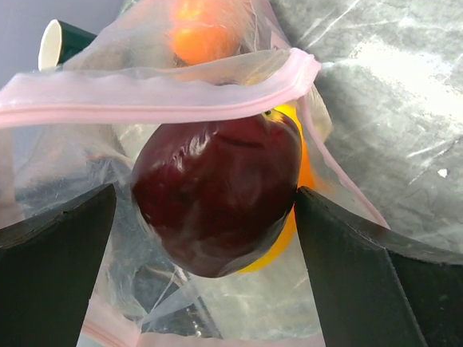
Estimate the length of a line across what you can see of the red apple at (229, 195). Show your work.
Real size ≈ 6.8 cm
Opposite edges: (139, 207), (297, 187)
Apparent size = √((297 − 139)² + (207 − 187)²) = 159 px
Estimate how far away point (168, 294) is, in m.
0.377
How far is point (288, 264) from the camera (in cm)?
27.6
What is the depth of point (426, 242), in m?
0.207
